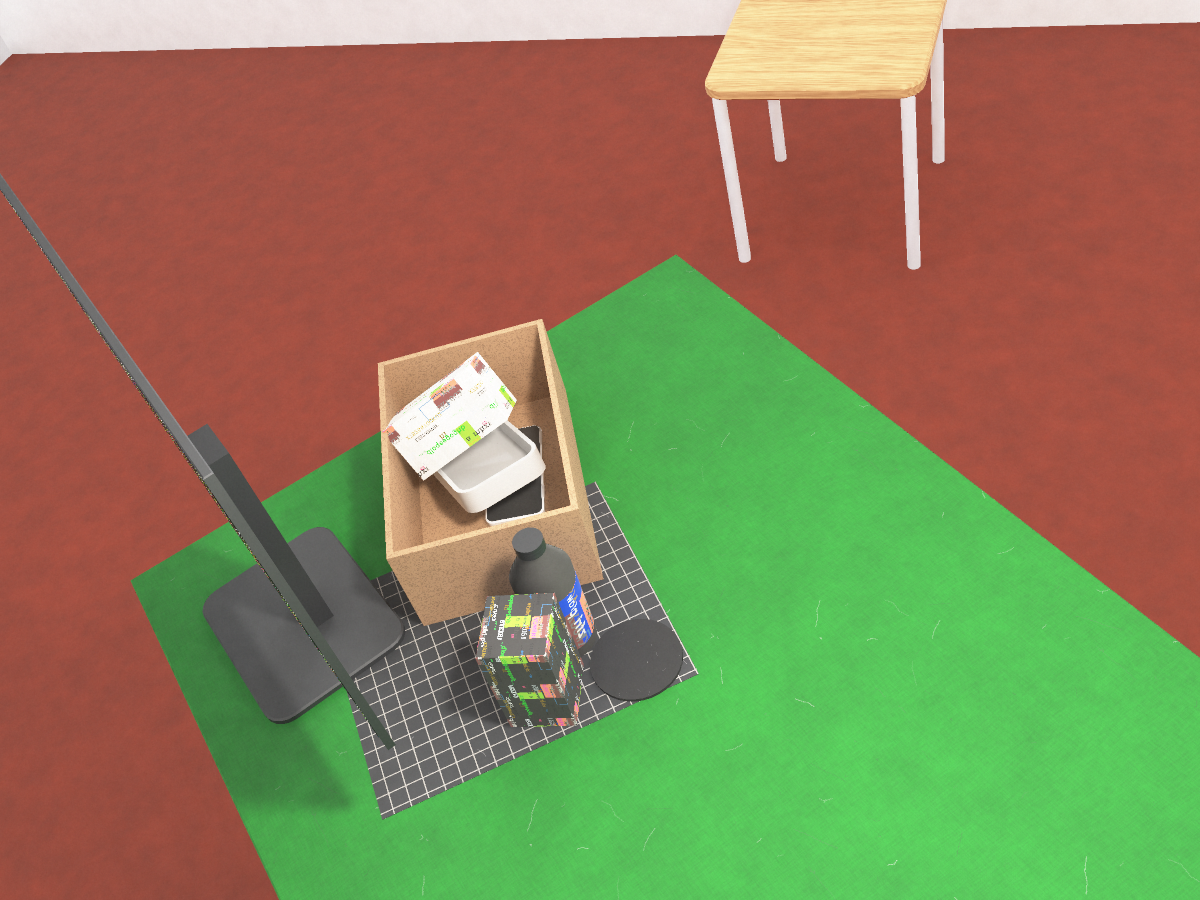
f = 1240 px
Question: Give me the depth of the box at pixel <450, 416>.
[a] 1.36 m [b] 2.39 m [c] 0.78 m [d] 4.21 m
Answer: a

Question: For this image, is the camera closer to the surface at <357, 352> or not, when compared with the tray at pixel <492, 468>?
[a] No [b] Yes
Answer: a

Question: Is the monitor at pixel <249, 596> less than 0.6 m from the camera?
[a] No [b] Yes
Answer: a

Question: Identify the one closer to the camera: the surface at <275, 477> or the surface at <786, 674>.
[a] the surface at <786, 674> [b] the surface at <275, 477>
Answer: a

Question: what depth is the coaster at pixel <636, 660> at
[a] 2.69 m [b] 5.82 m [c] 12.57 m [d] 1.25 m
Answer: d

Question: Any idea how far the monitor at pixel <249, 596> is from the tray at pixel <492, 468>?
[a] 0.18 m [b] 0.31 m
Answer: b

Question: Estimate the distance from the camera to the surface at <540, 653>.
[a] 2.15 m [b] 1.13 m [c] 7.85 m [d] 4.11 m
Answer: b

